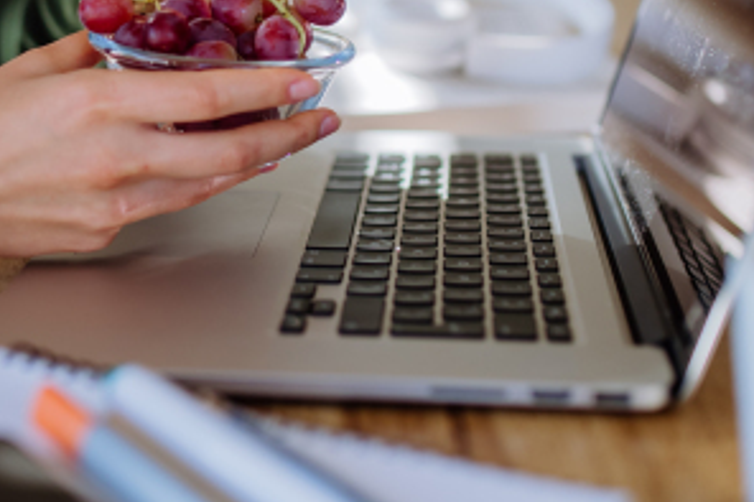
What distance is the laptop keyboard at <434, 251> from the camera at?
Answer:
0.72 metres
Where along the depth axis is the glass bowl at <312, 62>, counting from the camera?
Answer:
0.72 metres
